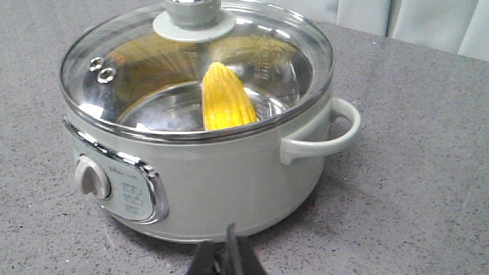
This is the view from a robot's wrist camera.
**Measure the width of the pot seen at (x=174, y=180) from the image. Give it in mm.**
Roughly 244 mm

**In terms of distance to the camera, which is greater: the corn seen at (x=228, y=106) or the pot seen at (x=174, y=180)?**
The corn

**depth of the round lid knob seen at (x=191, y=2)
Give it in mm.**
Roughly 320 mm

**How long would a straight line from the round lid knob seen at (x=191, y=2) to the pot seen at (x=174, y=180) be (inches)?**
Roughly 5.4 in

